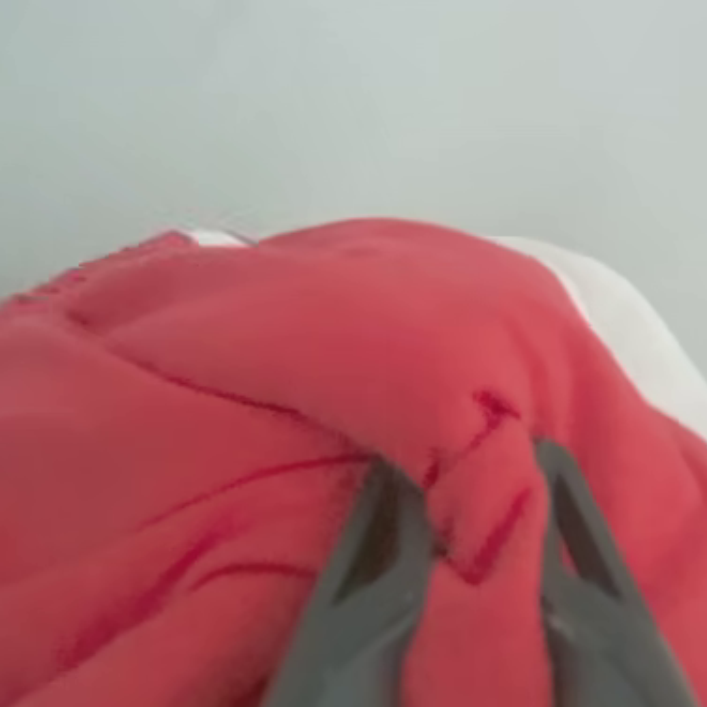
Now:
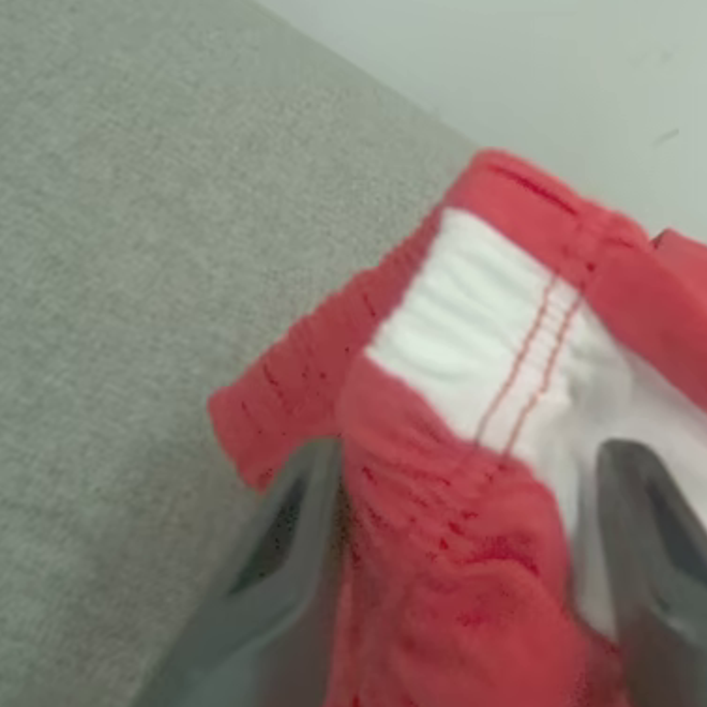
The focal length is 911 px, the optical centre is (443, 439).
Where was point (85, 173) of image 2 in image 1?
out of view
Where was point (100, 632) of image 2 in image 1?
out of view
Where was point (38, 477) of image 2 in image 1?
out of view
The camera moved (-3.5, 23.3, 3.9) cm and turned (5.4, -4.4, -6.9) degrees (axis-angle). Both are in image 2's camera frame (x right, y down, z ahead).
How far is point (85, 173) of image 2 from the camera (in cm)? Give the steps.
In image 1: out of view, so can't triangulate
Depth by eye ≈ 20.4 cm
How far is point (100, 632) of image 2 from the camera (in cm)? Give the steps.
In image 1: out of view, so can't triangulate
Depth by eye ≈ 14.5 cm
